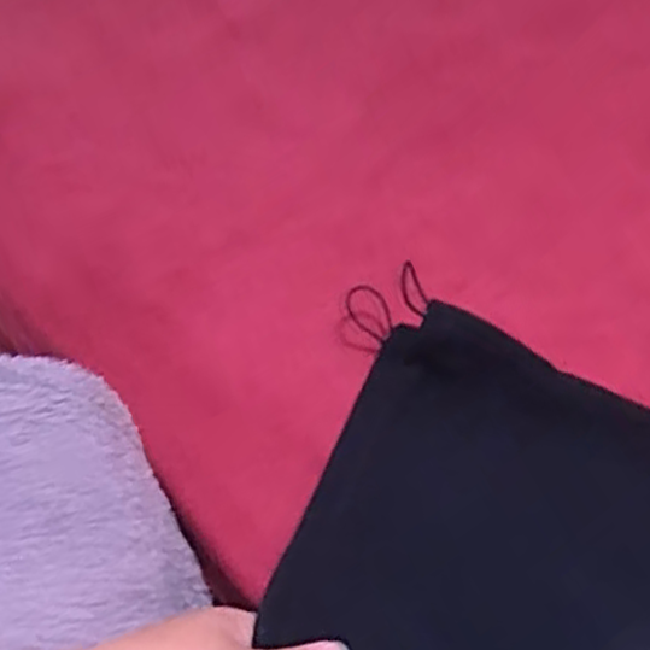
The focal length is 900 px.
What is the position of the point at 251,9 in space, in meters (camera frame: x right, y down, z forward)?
(-0.060, -0.259, 0.735)

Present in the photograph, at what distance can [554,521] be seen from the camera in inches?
18.26

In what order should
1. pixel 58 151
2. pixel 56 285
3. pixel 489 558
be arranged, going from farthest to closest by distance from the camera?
pixel 58 151
pixel 56 285
pixel 489 558

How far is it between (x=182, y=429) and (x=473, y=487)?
0.576ft

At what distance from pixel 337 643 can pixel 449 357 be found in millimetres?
156

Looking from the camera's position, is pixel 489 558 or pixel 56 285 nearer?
pixel 489 558

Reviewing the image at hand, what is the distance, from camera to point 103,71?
0.680 meters

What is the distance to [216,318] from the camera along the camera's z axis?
572 millimetres

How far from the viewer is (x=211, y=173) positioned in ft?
2.080

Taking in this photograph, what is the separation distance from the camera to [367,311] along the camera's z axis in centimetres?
53.6

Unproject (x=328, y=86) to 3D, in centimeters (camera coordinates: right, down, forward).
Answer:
(0.3, -18.1, 68.0)

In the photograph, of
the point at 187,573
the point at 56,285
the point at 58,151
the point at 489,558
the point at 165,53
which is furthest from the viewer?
the point at 165,53

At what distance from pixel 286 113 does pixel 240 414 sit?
24.7 cm

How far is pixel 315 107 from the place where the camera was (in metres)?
0.663

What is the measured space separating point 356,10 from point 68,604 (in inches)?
20.18

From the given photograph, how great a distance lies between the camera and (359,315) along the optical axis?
537mm

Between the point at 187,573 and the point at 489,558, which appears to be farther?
the point at 187,573

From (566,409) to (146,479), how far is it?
0.233 m

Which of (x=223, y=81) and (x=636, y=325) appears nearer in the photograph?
(x=636, y=325)

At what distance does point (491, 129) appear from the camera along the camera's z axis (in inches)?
25.49

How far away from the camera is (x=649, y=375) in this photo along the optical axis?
0.523 m

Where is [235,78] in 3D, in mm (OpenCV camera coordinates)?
(-68, -188, 688)

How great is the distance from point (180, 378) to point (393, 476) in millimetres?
154
